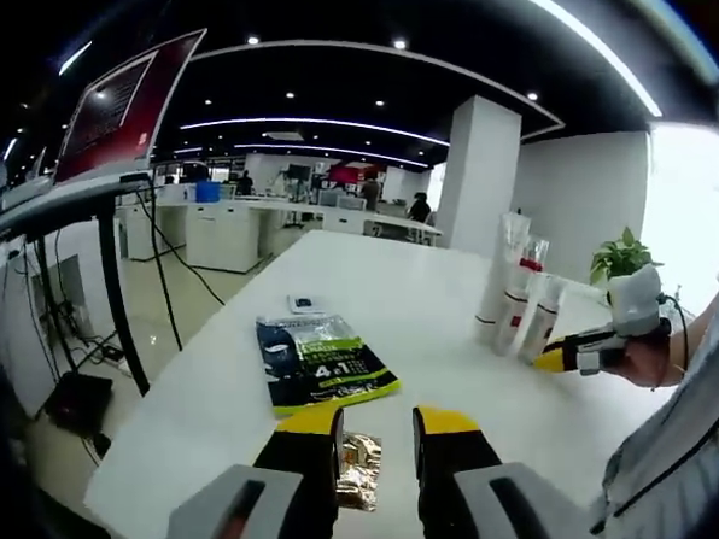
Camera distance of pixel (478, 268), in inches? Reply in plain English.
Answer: The estimated depth of pixel (478, 268) from the camera is 33.6 in.
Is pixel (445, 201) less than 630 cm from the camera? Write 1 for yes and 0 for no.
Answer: 1
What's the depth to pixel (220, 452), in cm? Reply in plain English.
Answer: In this image, the depth of pixel (220, 452) is roughly 11.7 cm.
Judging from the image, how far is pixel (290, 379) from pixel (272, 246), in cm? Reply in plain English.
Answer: The real-world distance between pixel (290, 379) and pixel (272, 246) is approximately 326.9 cm.
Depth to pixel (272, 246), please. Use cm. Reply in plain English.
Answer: From the viewpoint of this photo, pixel (272, 246) is 325.7 cm away.
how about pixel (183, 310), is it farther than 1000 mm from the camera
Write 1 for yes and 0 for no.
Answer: 1
